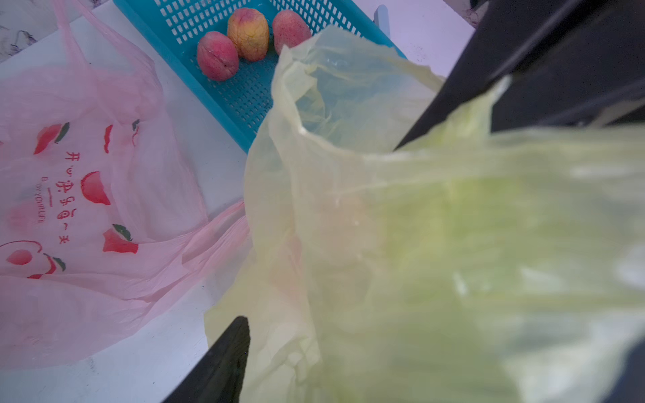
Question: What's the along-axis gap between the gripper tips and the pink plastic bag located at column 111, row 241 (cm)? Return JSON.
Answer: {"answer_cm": 19.1}

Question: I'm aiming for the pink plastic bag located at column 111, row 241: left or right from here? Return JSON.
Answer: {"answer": "left"}

